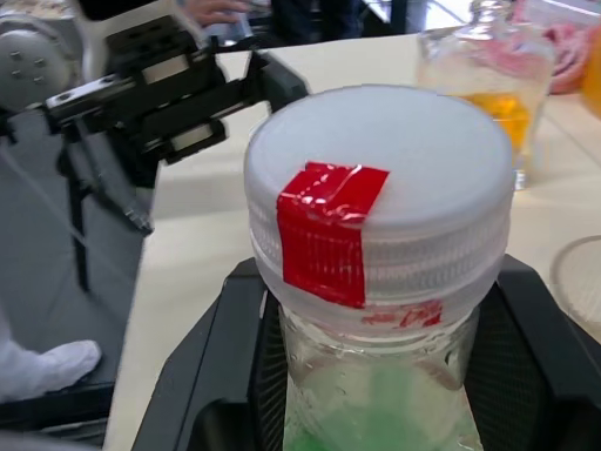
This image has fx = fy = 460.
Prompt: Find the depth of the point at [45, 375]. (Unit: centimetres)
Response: 98.1 centimetres

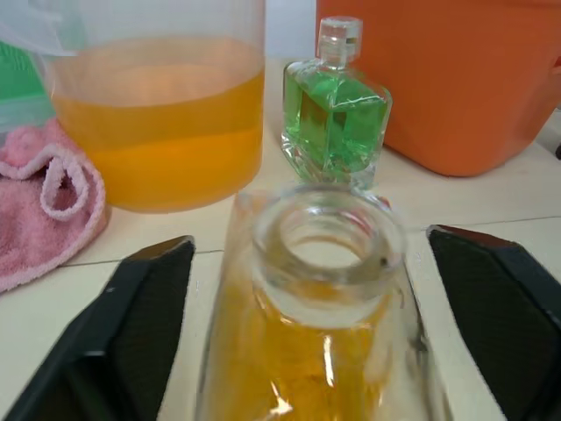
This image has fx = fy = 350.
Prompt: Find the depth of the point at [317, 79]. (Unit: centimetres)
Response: 25.9 centimetres

